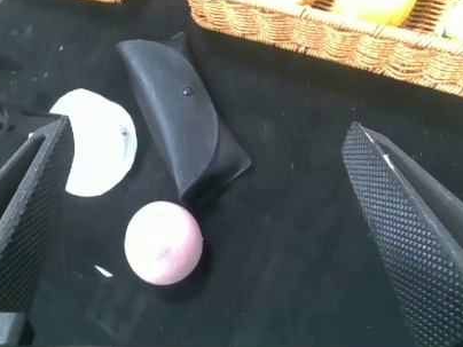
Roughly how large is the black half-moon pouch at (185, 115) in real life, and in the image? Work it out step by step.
Actual size ≈ 16.0 cm
Edges: (151, 41), (219, 189)
Size in pixels = √((219 − 151)² + (189 − 41)²) = 163 px
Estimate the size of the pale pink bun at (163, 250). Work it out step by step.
Actual size ≈ 6.7 cm
Edges: (163, 202), (163, 284)
Size in pixels = 284 − 202 = 82 px
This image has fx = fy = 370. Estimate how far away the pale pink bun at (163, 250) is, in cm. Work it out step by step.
Distance = focal length × actual size / size in pixels = 370 × 6.7 / 82 = 30.2 cm
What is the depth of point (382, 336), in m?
0.271
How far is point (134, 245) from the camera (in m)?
0.311
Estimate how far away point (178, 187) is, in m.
0.319
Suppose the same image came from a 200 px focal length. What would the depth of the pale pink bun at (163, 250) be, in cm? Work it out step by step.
Distance = focal length × actual size / size in pixels = 200 × 6.7 / 82 = 16.3 cm
